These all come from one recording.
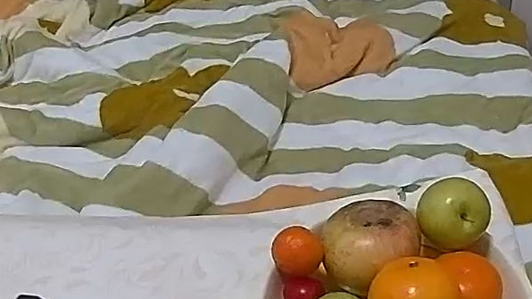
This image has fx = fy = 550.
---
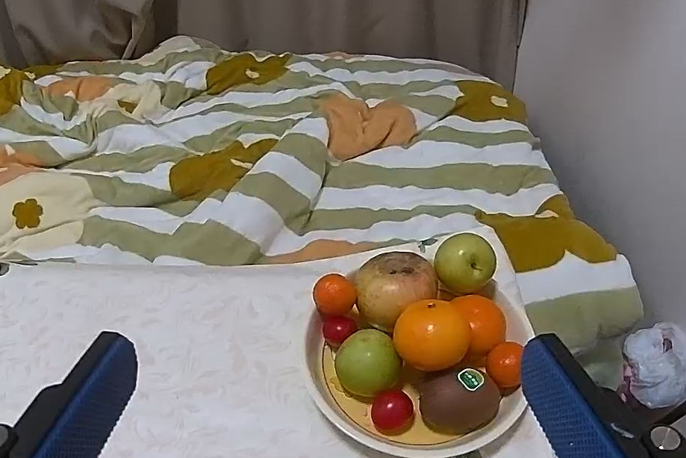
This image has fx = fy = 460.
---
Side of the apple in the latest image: right.
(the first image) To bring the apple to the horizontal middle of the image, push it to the left.
